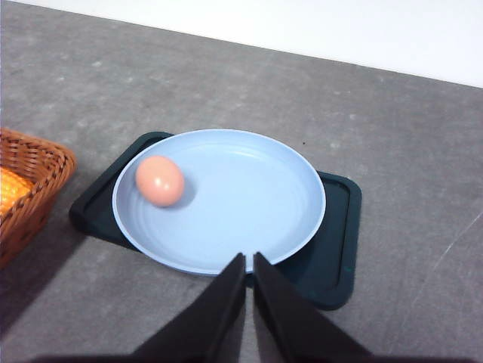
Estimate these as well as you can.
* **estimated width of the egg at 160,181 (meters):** 0.049
